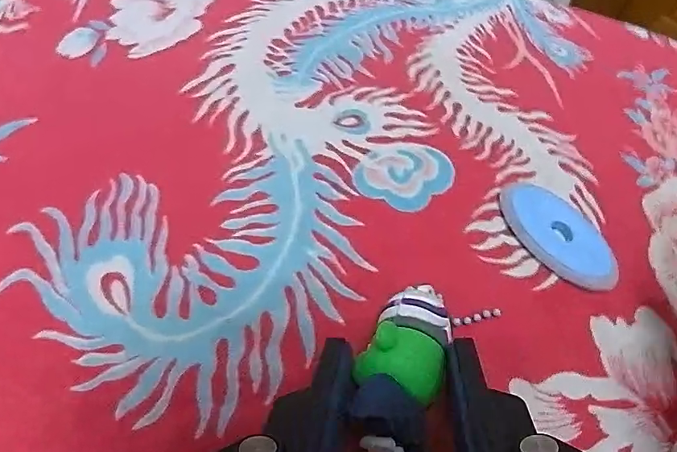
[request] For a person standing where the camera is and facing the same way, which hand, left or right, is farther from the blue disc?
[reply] left
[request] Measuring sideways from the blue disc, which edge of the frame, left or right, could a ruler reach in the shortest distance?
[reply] right
